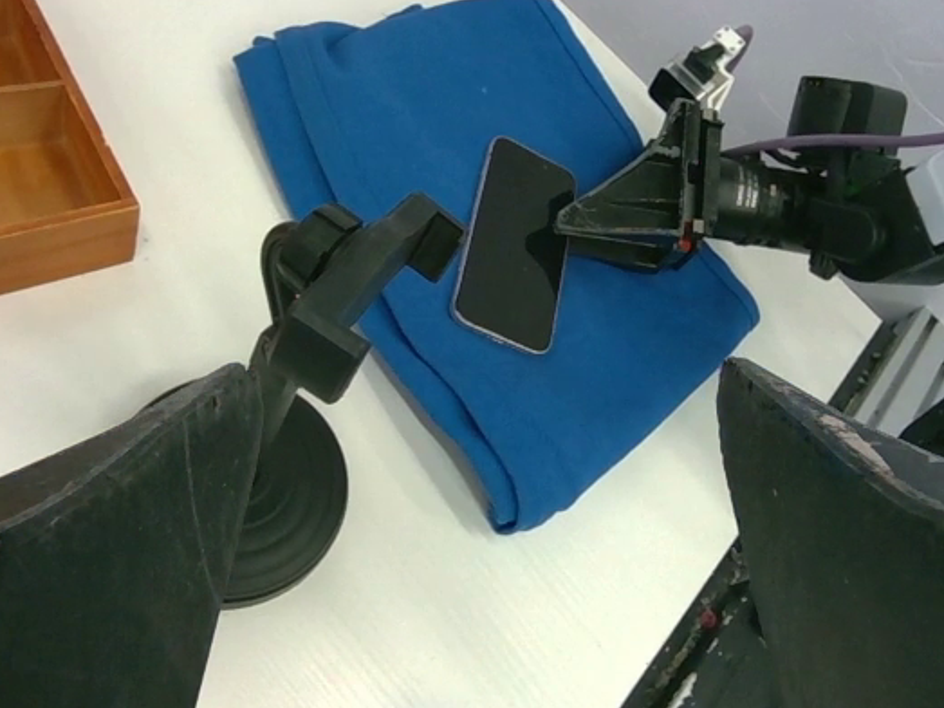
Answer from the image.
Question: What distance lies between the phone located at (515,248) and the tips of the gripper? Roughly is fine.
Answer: About 36 centimetres.

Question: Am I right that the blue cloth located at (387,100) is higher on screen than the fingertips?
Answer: Yes.

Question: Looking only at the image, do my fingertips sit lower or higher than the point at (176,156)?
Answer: Lower.

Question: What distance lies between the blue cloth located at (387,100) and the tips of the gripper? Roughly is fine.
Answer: About 39 centimetres.

